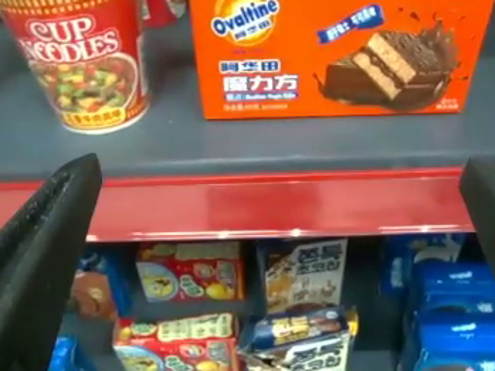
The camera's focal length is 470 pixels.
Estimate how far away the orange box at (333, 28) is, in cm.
27.5
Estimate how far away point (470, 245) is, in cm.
58.7
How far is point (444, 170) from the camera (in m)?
0.280
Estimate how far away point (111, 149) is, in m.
0.305
